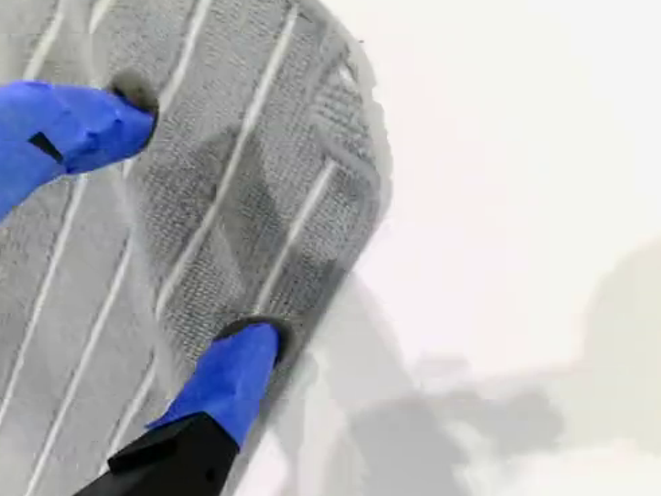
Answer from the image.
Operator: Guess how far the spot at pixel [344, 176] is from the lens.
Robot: 14.6 cm
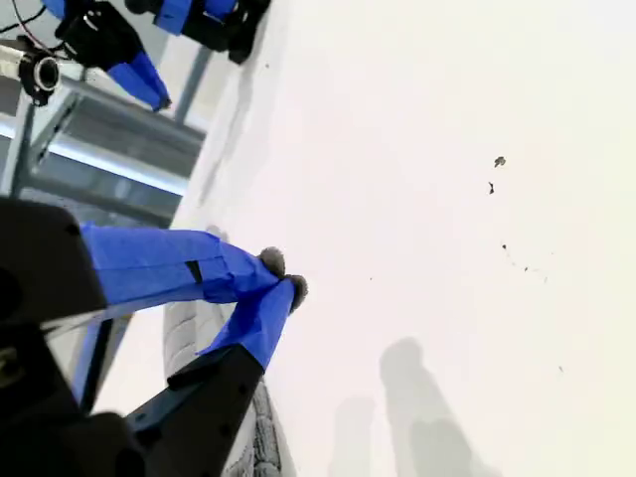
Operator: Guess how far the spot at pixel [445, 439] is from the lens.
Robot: 12.3 cm
